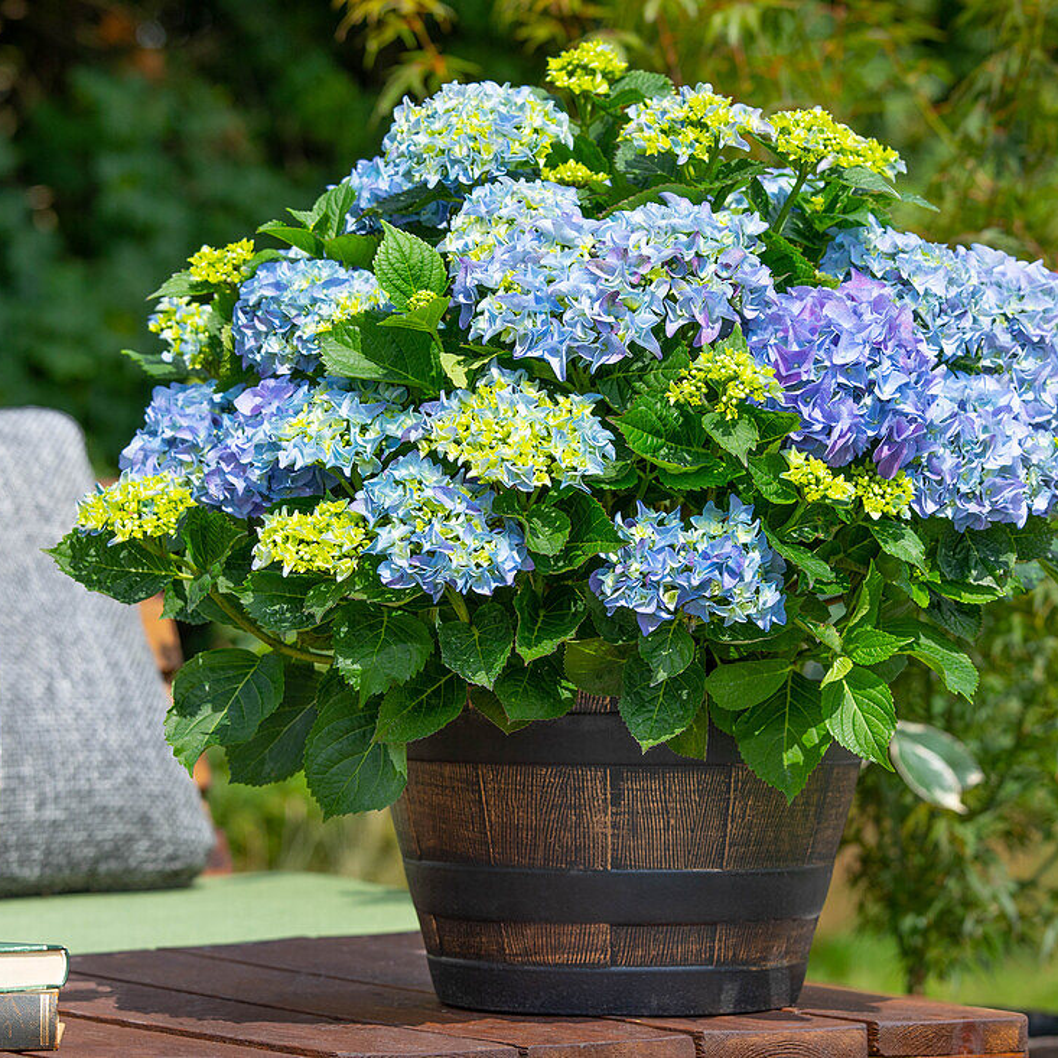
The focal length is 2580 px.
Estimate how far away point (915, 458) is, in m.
1.67
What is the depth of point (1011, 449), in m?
1.66
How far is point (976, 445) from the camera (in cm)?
166.1
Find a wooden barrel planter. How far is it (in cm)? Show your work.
Location: (612, 868)
Edges: (403, 849), (824, 889)
Apparent size = sqrt((824 - 403)^2 + (889 - 849)^2) = 423 px
Physical size ≈ 28.6 cm
Distance = focal length * physical size / apparent size = 2580 * 28.6 / 423 = 174.4 cm
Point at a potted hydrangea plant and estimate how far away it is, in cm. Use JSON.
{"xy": [601, 518], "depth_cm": 162.0}
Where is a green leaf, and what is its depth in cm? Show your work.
Location: (350, 755)
Edges: (326, 676), (365, 810)
Apparent size = sqrt((365 - 326)^2 + (810 - 676)^2) = 140 px
Physical size ≈ 9.2 cm
Distance = focal length * physical size / apparent size = 2580 * 9.2 / 140 = 169.5 cm
